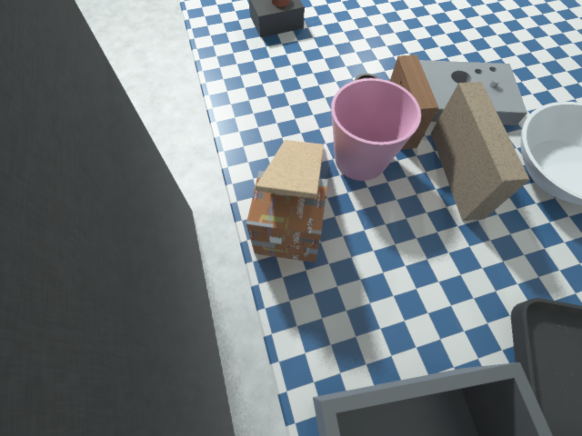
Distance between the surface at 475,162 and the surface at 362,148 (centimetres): 11.2
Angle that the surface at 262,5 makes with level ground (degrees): 0
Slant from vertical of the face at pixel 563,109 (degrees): 24
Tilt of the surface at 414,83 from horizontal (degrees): 1
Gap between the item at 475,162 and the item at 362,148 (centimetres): 5.0
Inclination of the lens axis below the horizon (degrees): 63
